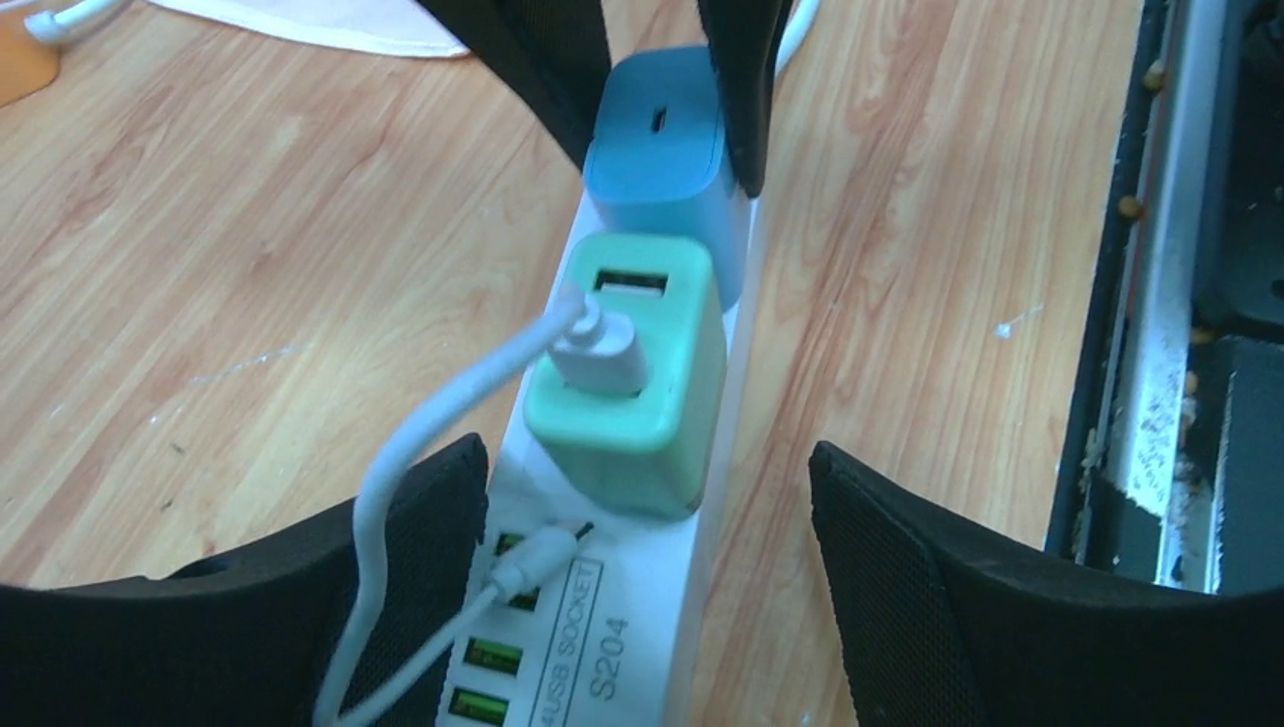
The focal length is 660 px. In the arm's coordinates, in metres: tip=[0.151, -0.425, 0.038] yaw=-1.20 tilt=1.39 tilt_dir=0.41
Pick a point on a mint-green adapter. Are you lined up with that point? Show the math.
Mint-green adapter: at (626, 443)
Going straight down, the gripper lands at: (650, 451)
Offset right in the image ≈ 0.006 m (measured in the arm's xy plane; from this camera angle, the point appears left of the landing spot)
Offset up in the image ≈ -0.018 m
Image right, in the arm's axes = (cos(yaw), sin(yaw)) = (cos(-1.20), sin(-1.20)) = (0.362, -0.932)
Image up, in the arm's axes = (-sin(yaw), cos(yaw)) = (0.932, 0.362)
Move = offset right · image right + offset up · image up = 0.006 · (0.362, -0.932) + (-0.018) · (0.932, 0.362) = (-0.015, -0.012) m
New position = tip + move = (0.151, -0.425) + (-0.015, -0.012) = (0.136, -0.437) m
Length of the move = √((-0.015)² + (-0.012)²) = 0.019 m
Lined up (within 0.02 m)? 0.019 < 0.02, so yes
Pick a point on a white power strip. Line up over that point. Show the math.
White power strip: at (586, 652)
Going straight down, the gripper lands at: (650, 451)
Offset right in the image ≈ -0.010 m
Offset up in the image ≈ -0.043 m
Image right, in the arm's axes = (cos(yaw), sin(yaw)) = (cos(-1.20), sin(-1.20)) = (0.362, -0.932)
Image up, in the arm's axes = (-sin(yaw), cos(yaw)) = (0.932, 0.362)
Move = offset right · image right + offset up · image up = -0.010 · (0.362, -0.932) + (-0.043) · (0.932, 0.362) = (-0.044, -0.006) m
New position = tip + move = (0.151, -0.425) + (-0.044, -0.006) = (0.107, -0.431) m
Length of the move = √((-0.044)² + (-0.006)²) = 0.044 m
Lined up before moving (within 0.02 m)? 0.044 ≥ 0.02, so no
